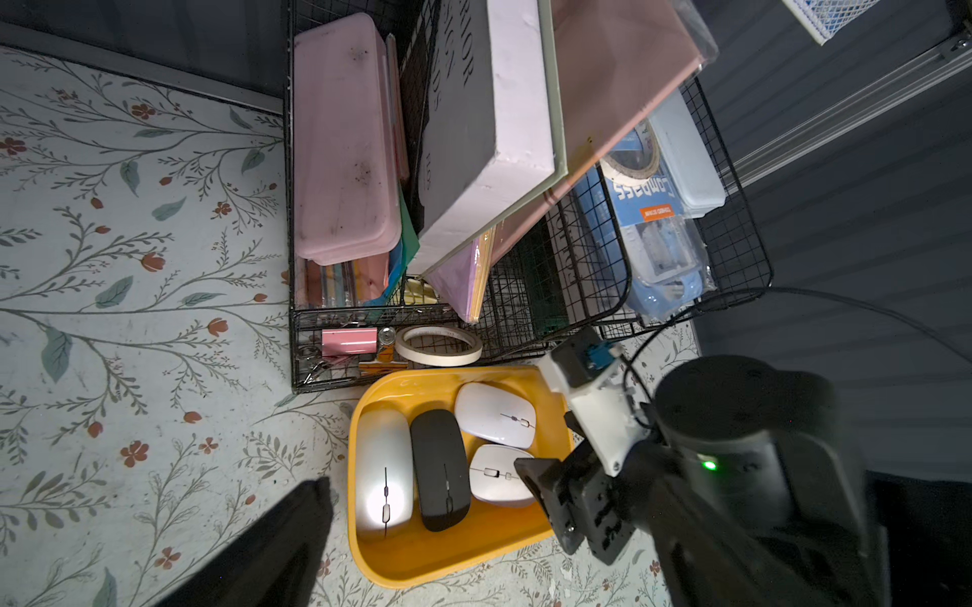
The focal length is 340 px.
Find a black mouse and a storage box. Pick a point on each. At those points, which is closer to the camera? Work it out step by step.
Black mouse: pixel (437, 445), depth ≈ 35.3 cm
Storage box: pixel (406, 559), depth ≈ 30.2 cm
Depths: 30.2 < 35.3
Answer: storage box
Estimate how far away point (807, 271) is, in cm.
58.1
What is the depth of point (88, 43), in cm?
32.8
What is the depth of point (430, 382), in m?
0.360
